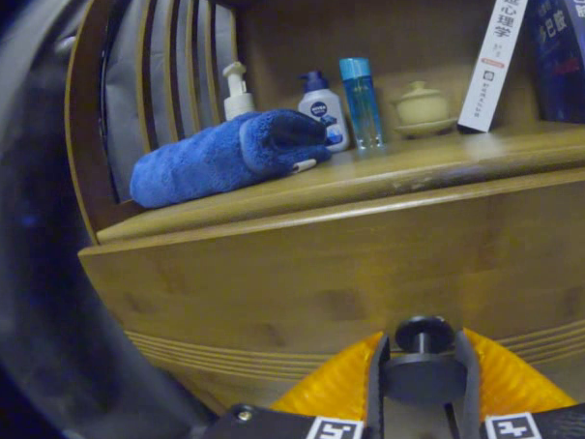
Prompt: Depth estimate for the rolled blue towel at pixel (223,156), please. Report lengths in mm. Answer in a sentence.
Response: From where the picture was taken, the rolled blue towel at pixel (223,156) is about 231 mm away.

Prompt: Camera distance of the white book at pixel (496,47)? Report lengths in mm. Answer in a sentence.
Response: The range from the camera to the white book at pixel (496,47) is 224 mm.

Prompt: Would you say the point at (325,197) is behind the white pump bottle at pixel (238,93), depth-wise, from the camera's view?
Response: No

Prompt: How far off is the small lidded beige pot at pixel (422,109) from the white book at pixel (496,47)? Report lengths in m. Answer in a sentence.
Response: The 3D distance between the white book at pixel (496,47) and the small lidded beige pot at pixel (422,109) comes to 0.127 m.

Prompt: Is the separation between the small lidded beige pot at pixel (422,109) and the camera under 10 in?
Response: No

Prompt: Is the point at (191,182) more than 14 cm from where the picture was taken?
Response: Yes

